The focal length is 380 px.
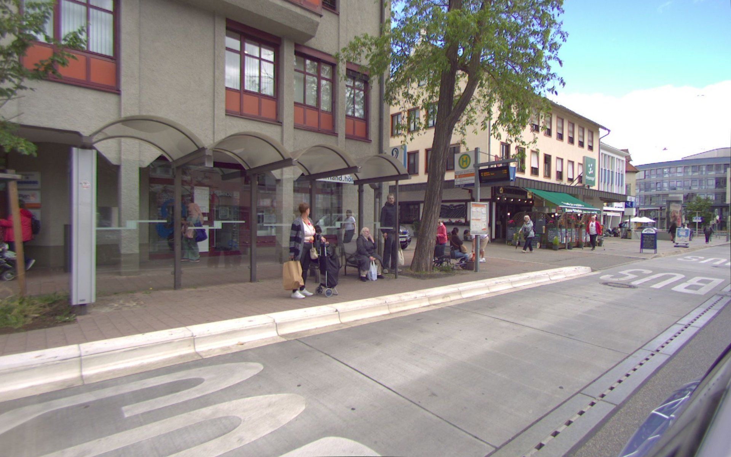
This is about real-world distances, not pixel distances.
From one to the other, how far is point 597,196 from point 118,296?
36.6 metres

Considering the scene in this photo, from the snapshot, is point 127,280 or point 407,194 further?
point 407,194

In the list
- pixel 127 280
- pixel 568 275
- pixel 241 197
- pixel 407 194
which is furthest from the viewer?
pixel 407 194

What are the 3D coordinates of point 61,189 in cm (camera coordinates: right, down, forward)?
(-748, -82, 944)

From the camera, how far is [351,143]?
498 inches

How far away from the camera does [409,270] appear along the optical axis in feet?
33.2

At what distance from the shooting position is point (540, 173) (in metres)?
26.9

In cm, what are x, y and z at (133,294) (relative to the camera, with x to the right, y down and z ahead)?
(-390, 116, 648)

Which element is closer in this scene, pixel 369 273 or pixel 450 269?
pixel 369 273

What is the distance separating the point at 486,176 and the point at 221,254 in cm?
851

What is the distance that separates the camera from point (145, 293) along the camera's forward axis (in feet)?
21.6

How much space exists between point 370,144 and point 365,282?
6.50 metres

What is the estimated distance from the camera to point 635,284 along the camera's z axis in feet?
31.0

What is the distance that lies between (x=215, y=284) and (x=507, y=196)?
19.9 metres

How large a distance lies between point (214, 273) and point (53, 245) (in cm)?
418

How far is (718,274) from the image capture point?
11.9 meters

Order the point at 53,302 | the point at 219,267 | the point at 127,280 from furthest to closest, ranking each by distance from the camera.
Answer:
the point at 219,267
the point at 127,280
the point at 53,302

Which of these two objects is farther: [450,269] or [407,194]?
[407,194]

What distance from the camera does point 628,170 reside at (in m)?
50.8

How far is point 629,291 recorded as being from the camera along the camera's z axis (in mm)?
8408

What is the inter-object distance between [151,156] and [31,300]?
4.04 meters

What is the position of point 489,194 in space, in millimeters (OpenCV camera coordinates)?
(7718, -1733, 22553)

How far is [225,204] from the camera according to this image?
14.4 meters
